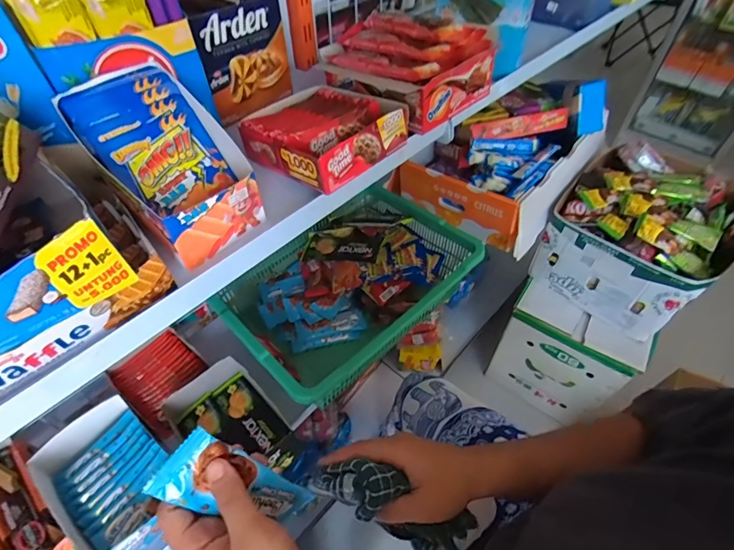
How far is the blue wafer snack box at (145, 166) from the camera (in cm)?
38.0
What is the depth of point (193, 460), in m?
0.301
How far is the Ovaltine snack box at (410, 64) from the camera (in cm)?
52.2
